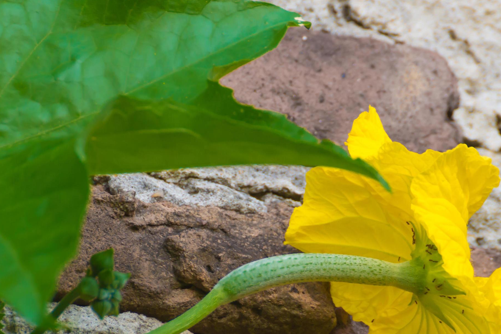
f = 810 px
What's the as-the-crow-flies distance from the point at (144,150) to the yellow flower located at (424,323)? About 10.8 cm.
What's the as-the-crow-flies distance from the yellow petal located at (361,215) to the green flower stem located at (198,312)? About 6.5 cm.
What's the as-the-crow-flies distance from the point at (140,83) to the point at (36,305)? About 8.1 cm.
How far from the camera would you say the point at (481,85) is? About 32.4 cm.
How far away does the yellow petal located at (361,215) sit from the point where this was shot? About 24.0 cm.
